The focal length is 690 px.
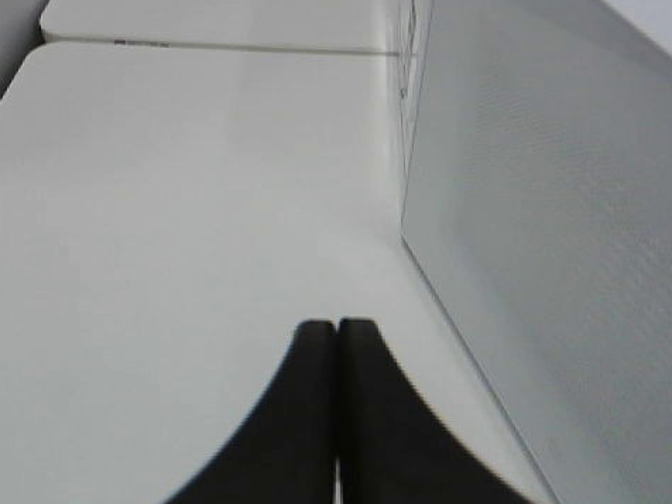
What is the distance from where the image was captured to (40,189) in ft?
1.67

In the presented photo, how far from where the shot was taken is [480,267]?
0.38 m

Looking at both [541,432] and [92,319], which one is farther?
[92,319]

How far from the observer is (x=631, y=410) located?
28.8cm

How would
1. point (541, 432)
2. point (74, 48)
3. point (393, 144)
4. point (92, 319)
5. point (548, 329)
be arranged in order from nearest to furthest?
point (548, 329)
point (541, 432)
point (92, 319)
point (393, 144)
point (74, 48)

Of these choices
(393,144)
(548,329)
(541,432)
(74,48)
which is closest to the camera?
(548,329)

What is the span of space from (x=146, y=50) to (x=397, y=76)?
0.23 metres

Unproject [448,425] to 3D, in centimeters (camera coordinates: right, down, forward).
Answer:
(6.2, 9.5, 39.4)

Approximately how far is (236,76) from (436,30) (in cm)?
28.1

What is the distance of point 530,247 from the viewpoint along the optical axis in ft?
1.07

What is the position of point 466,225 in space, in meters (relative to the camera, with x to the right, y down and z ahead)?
(0.072, -0.015, 0.382)

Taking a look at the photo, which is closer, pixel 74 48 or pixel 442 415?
pixel 442 415

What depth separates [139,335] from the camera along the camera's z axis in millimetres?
430

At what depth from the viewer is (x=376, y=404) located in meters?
0.09

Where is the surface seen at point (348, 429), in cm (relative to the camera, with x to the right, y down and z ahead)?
(0.2, 2.4, 9.6)

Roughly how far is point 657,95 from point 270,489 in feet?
0.66

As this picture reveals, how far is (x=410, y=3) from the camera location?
469mm

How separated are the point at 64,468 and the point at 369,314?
0.617 ft

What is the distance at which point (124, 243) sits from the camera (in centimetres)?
47.6

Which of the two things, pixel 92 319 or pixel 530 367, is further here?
pixel 92 319

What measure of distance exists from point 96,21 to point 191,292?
0.34 meters

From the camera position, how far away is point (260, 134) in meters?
0.54

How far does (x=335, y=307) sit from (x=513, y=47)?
208 mm
